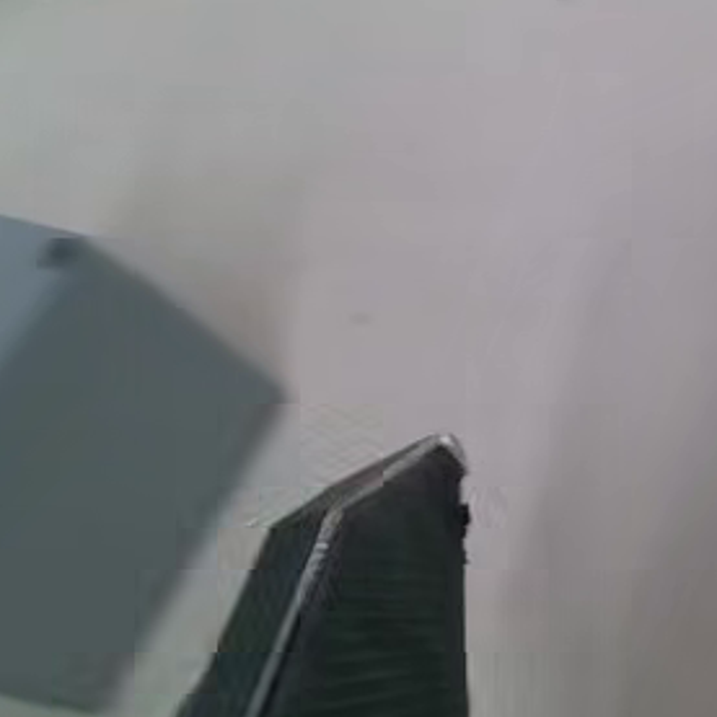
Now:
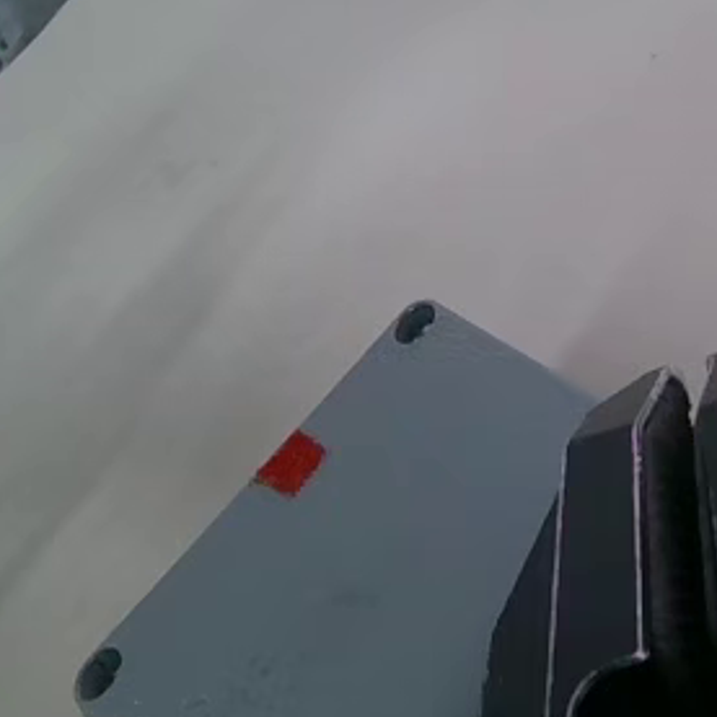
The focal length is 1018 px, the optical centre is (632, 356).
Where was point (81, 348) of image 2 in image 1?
out of view
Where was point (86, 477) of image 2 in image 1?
out of view
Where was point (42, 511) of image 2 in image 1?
out of view
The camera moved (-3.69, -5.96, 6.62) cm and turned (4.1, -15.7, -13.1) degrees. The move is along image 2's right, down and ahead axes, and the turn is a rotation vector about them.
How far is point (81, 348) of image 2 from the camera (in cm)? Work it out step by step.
Same point in image 1: out of view, so can't triangulate
Estimated depth ~ 27.7 cm
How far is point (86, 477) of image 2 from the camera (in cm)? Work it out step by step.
Same point in image 1: out of view, so can't triangulate
Estimated depth ~ 24.6 cm
